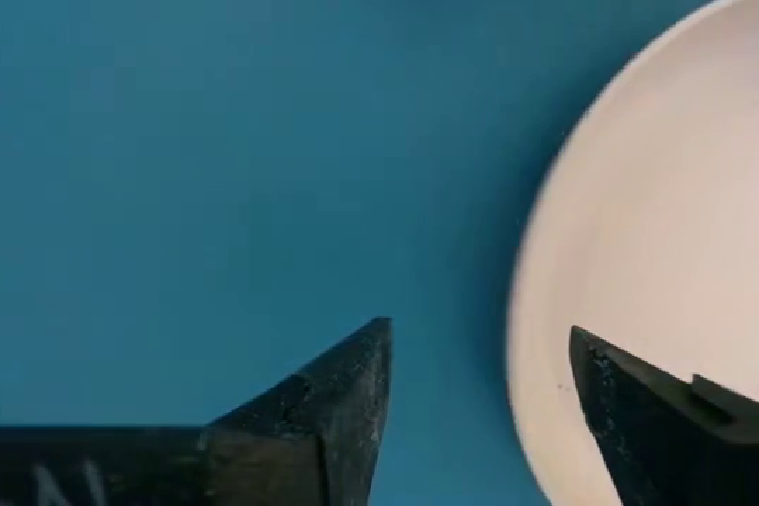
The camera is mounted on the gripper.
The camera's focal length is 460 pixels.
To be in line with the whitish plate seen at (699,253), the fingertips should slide 79 mm to the right.
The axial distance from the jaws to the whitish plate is 46 mm.
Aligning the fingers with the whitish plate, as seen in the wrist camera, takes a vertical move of 3 mm up.
